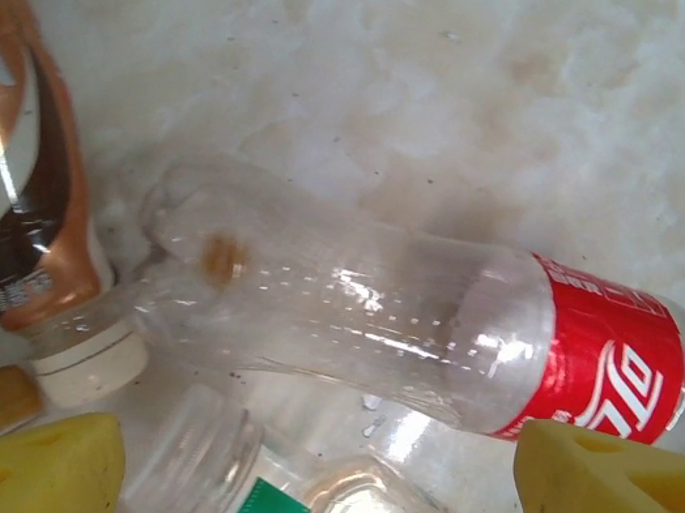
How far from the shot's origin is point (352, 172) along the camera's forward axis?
0.200m

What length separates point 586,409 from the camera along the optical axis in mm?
151

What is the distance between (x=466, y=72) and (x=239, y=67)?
0.303ft

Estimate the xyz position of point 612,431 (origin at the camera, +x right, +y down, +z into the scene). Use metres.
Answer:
(0.079, 0.052, 0.155)

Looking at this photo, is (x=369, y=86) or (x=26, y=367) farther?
(x=369, y=86)

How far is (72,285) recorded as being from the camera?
144 mm

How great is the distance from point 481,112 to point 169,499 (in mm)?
181

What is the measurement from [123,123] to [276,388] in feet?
0.367

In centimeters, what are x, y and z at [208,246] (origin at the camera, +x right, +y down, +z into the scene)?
(-4.6, -0.4, 17.4)

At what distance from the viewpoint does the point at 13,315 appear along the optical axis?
0.463ft

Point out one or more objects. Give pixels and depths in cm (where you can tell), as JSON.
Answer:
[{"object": "green-labelled bottle", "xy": [259, 512], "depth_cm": 14.0}, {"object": "red-labelled bottle", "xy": [428, 316]}]

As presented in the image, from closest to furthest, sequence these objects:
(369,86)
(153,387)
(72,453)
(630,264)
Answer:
(72,453), (153,387), (369,86), (630,264)

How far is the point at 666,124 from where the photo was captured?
0.235m

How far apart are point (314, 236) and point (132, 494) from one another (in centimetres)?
10.4

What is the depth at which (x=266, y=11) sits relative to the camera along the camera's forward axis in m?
0.196

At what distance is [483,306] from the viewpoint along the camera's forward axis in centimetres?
16.1

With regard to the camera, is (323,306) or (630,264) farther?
(630,264)

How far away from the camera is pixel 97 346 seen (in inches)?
5.84
